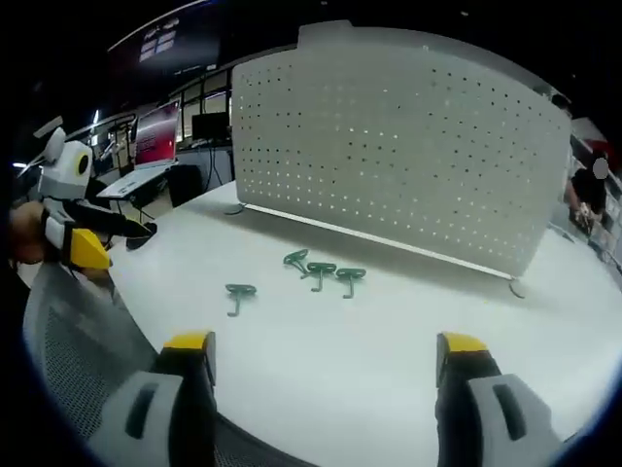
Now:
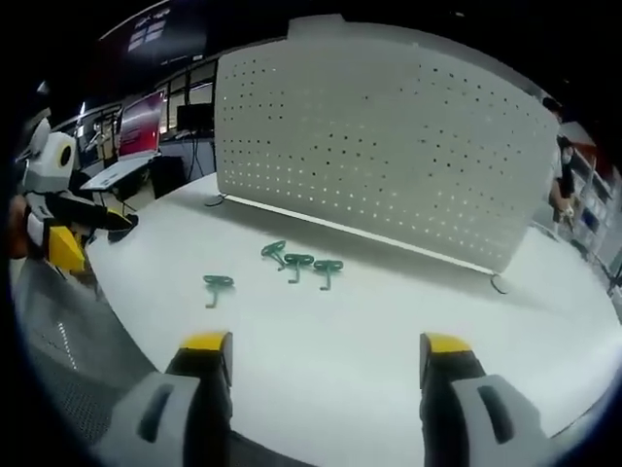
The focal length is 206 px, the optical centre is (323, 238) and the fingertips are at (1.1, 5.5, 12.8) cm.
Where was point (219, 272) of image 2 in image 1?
[242, 281]
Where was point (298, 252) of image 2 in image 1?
[321, 260]
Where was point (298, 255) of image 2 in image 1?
[321, 263]
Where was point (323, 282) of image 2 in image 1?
[346, 290]
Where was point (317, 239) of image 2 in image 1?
[339, 248]
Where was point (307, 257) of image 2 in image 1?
[330, 265]
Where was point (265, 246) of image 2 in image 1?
[287, 255]
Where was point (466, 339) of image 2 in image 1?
[483, 339]
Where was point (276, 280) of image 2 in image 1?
[299, 288]
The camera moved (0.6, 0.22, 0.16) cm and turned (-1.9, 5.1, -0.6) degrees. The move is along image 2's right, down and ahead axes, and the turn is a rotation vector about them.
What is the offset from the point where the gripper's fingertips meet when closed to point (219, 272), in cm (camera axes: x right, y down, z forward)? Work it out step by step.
Match in image 1: (242, 281)
Lens distortion: small
Corrected for the turn = (242, 281) rotated by (1.9, -5.1, 0.6) degrees = (220, 275)
Shift in y = 275 − 272 = 3 px, too small to triangulate
Depth by eye ≈ 27.9 cm
Right of the camera ≈ -15.7 cm
Down from the camera ≈ 5.1 cm
From the fingertips = (right, down, depth) − fingertips = (-15.7, 5.1, 27.9) − (1.1, 5.5, 12.8) = (-16.8, -0.4, 15.1) cm
Between the fingers? no
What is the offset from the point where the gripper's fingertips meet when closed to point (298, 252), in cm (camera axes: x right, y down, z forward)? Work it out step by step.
Match in image 1: (321, 260)
Lens distortion: small
Corrected for the turn = (321, 260) rotated by (1.9, -5.1, 0.6) degrees = (302, 253)
Shift in x = 302 − 298 = 4 px, too small to triangulate
Depth by eye ≈ 34.1 cm
Right of the camera = (x − centre x) × depth / focal length = (298 − 323) × 34.1 / 206 = -4.1 cm
Down from the camera = (y − centre y) × depth / focal length = (252 − 238) × 34.1 / 206 = 2.3 cm
From the fingertips = (right, down, depth) − fingertips = (-4.1, 2.3, 34.1) − (1.1, 5.5, 12.8) = (-5.2, -3.2, 21.3) cm
Between the fingers? no
